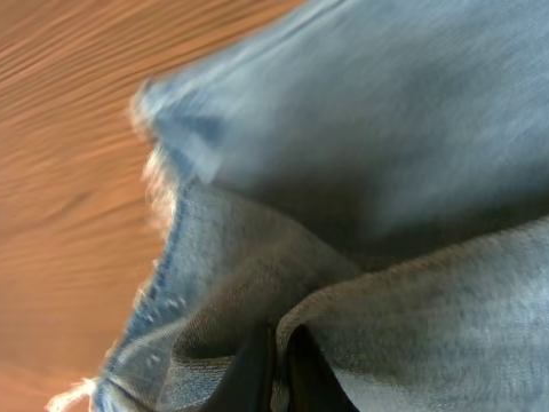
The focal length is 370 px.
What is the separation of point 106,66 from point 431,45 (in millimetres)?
164

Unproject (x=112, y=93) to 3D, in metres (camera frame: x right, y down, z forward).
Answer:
(-0.088, -0.061, 0.202)

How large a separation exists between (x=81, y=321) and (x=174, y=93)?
0.172 m

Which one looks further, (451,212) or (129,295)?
(129,295)

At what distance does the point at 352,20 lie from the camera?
137mm

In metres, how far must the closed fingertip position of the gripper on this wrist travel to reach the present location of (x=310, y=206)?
0.071

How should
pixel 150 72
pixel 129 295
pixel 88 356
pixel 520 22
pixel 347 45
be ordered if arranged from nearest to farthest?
pixel 520 22
pixel 347 45
pixel 150 72
pixel 129 295
pixel 88 356

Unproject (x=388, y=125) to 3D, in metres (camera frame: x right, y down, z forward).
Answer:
(0.042, -0.030, 0.136)

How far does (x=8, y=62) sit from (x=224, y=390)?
27.0 centimetres

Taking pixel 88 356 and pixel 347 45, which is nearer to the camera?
pixel 347 45

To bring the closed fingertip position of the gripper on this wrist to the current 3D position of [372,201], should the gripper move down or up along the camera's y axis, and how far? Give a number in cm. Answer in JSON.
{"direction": "up", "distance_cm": 3.6}

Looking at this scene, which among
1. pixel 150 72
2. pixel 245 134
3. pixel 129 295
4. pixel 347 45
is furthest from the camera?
pixel 129 295

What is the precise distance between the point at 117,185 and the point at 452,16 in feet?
0.597

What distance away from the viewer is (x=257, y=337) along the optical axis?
0.268 ft

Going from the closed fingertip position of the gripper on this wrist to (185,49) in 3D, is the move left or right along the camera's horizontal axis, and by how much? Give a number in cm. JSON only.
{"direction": "left", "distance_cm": 4.3}

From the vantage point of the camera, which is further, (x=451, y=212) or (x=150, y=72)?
(x=150, y=72)

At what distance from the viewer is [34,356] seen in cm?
28.6

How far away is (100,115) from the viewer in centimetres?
21.0

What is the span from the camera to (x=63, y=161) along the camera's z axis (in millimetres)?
231

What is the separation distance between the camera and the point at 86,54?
0.207m

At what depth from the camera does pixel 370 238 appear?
0.480 ft

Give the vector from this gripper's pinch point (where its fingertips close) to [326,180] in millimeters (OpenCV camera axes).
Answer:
(20, -44, 56)

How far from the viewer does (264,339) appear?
0.080 m

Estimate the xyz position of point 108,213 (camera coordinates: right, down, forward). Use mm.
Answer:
(-98, 4, 221)

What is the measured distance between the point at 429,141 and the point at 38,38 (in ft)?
0.753

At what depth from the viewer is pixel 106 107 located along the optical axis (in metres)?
0.206

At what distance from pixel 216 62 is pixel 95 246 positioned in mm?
140
